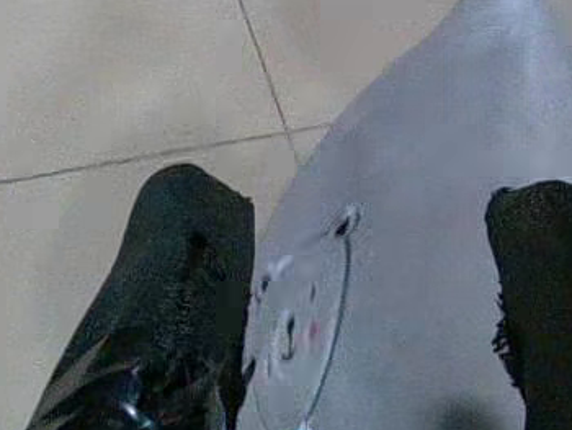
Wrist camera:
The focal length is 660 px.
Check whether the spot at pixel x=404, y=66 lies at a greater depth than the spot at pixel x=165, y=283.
yes
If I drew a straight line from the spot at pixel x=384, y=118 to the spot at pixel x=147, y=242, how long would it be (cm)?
Approximately 20.7 cm.
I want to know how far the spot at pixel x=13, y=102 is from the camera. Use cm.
The depth is 71.5 cm.
